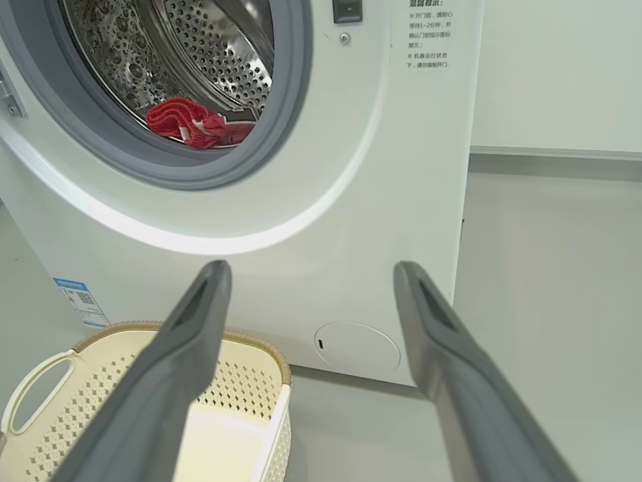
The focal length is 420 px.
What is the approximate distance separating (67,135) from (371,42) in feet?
1.10

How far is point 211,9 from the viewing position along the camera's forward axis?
0.65 m

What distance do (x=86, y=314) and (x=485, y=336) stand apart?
1.914ft

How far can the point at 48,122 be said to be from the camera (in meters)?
0.42

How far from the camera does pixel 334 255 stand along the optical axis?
40.9 cm

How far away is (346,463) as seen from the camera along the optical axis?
0.47 m

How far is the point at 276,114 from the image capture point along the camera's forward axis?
34.9cm

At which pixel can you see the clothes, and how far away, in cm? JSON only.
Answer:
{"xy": [181, 119], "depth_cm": 46.5}

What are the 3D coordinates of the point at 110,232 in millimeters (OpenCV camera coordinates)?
(-247, -10, 474)

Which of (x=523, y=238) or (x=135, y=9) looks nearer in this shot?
(x=135, y=9)

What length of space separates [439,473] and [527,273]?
37.1cm

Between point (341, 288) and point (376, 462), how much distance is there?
7.97 inches

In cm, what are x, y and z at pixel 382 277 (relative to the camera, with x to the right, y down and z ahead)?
(5.9, 3.5, 41.3)

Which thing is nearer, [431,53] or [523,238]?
[431,53]

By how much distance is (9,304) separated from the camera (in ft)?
2.44

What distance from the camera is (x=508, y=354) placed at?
1.886 ft

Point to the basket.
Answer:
(85,411)

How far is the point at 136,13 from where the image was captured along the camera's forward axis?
2.084ft

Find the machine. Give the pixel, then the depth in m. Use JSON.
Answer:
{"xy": [280, 210], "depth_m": 0.412}

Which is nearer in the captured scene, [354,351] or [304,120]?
[304,120]
